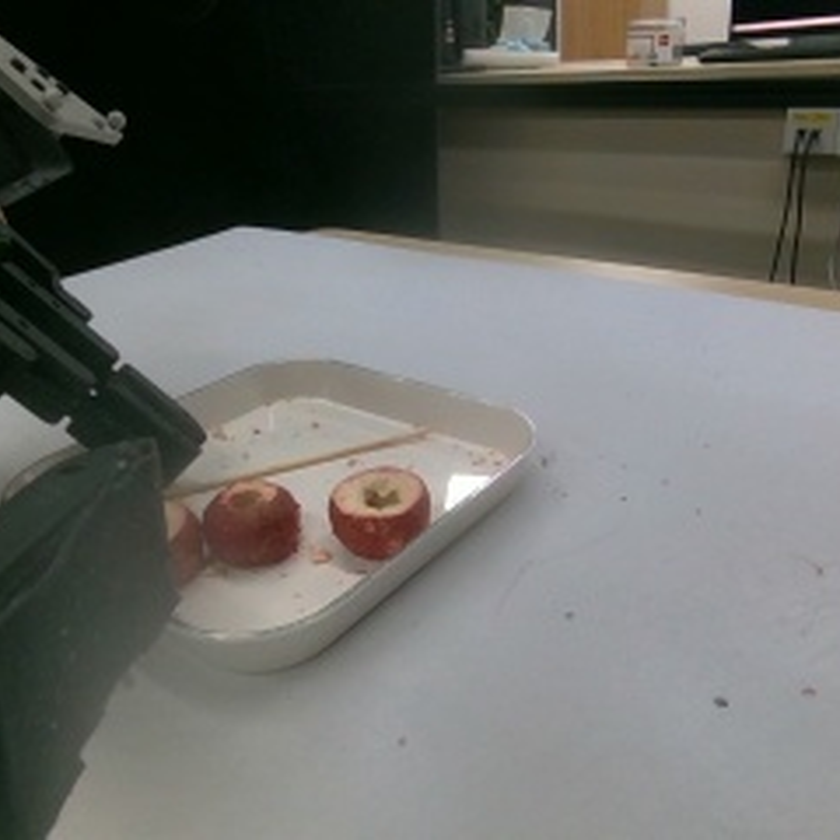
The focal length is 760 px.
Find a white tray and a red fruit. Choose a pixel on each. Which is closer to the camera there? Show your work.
White tray: at (288, 411), depth ≈ 34.0 cm
Red fruit: at (379, 498), depth ≈ 24.5 cm
Depths: 24.5 < 34.0
Closer to the camera: red fruit
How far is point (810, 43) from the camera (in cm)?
134.4
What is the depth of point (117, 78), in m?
1.203
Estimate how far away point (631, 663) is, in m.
0.197
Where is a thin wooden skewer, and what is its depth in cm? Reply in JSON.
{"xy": [365, 446], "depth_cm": 30.5}
